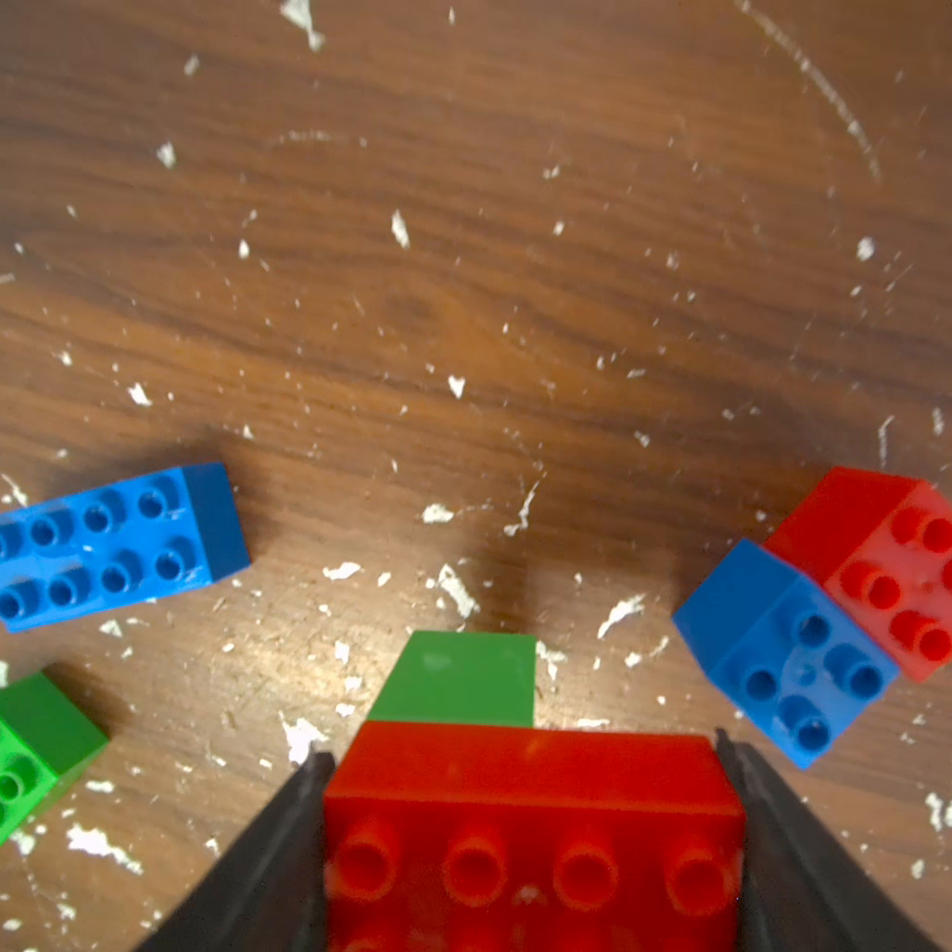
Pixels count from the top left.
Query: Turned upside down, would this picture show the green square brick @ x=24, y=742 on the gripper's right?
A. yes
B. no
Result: A
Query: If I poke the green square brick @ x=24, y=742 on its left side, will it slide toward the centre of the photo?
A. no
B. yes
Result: B
